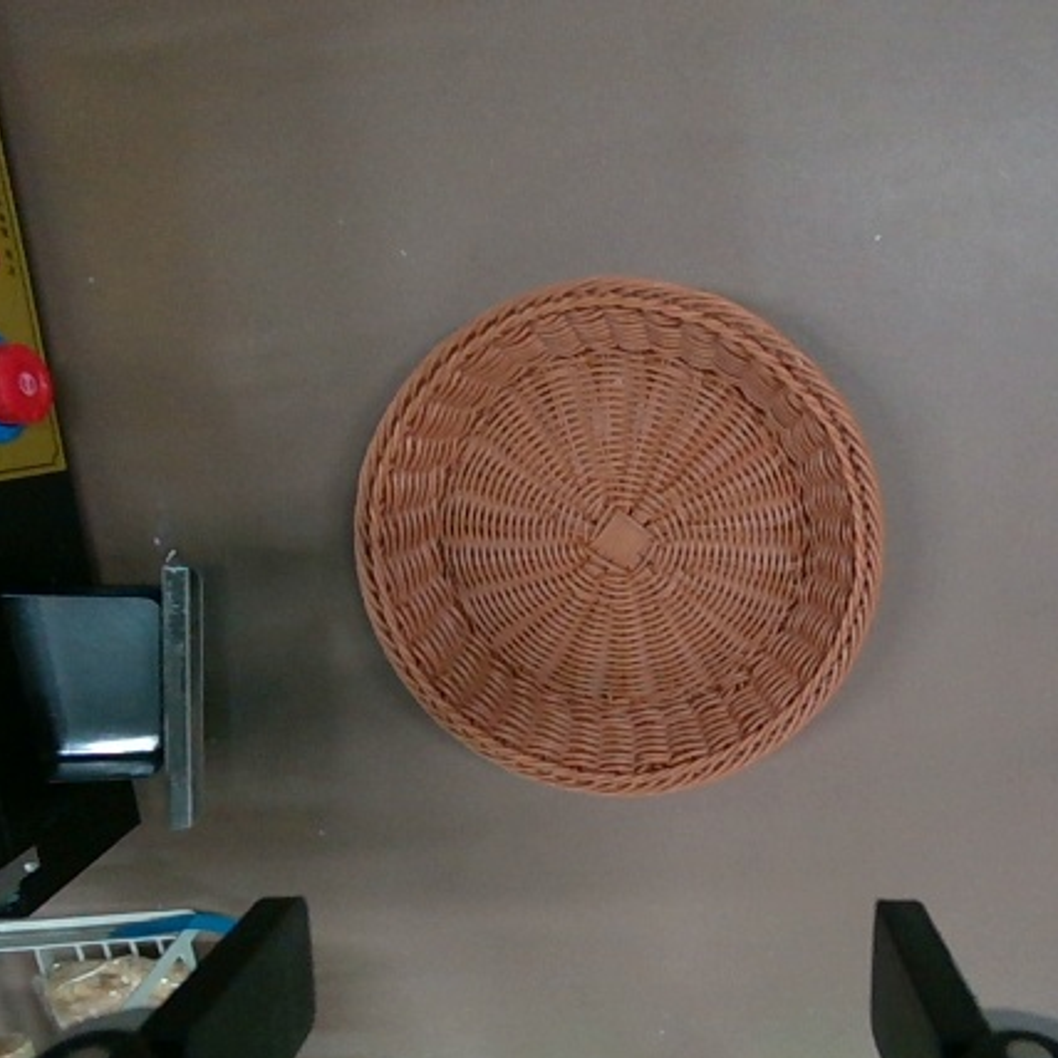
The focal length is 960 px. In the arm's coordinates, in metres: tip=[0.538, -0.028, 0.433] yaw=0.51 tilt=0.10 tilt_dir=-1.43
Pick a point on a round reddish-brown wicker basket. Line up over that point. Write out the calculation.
Round reddish-brown wicker basket: pixel (623, 521)
Going straight down, the gripper lands at: (669, 517)
Gap right in the picture ≈ -0.027 m
Gap up in the picture ≈ -0.002 m
Picture right, in the arm's axes = (cos(yaw), sin(yaw)) = (cos(0.51), sin(0.51)) = (0.873, 0.488)
Picture up, in the arm's axes = (-sin(yaw), cos(yaw)) = (-0.488, 0.873)
Move = gap right * picture right + gap up * picture up = -0.027 * (0.873, 0.488) + (-0.002) * (-0.488, 0.873) = (-0.023, -0.015) m
New position = tip + move = (0.538, -0.028) + (-0.023, -0.015) = (0.515, -0.043) m
Distance to move = sqrt((-0.023)^2 + (-0.015)^2) = 0.027 m
Lined up before moving (within 0.02 m)? 0.027 >= 0.02, so no
